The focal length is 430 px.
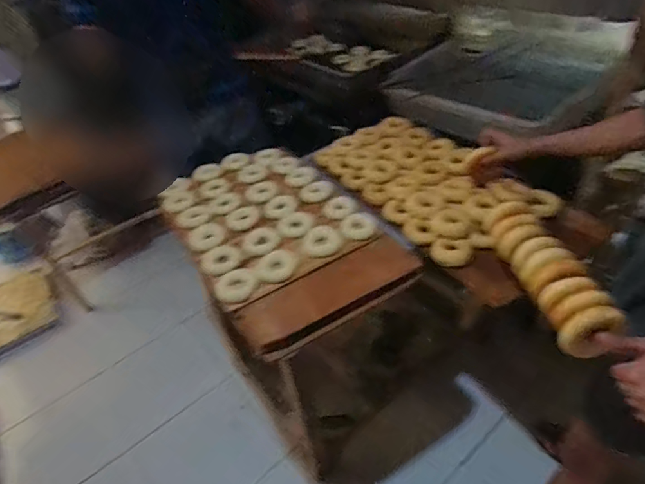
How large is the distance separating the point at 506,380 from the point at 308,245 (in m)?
0.806

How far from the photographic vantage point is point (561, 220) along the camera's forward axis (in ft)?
3.652

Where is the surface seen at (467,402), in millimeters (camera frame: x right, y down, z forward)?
(455, 506, 1358)

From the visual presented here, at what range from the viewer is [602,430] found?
1.174m

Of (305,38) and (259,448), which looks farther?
(305,38)

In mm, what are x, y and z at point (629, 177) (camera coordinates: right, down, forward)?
(827, -174, 1162)

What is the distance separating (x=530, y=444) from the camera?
123.9 centimetres

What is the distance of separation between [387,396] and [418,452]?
0.188m

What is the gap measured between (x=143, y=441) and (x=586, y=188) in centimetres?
164.4

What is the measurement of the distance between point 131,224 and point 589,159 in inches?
75.15

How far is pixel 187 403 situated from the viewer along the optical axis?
155.7 cm

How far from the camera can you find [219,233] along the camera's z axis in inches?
43.40

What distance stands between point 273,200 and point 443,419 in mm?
866

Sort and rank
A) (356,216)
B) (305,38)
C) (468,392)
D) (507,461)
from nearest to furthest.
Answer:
(356,216) < (507,461) < (468,392) < (305,38)

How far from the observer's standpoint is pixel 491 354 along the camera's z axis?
4.484 feet

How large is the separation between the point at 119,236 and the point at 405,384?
1495mm

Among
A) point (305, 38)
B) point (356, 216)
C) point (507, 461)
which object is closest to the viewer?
point (356, 216)

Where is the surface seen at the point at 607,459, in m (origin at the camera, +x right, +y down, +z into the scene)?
(0.757, 0.578, 1.143)

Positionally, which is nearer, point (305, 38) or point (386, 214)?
point (386, 214)

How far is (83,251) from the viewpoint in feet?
6.637

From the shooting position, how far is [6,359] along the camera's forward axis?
72.73 inches

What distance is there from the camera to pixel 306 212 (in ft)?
3.648

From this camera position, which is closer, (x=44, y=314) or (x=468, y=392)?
(x=468, y=392)
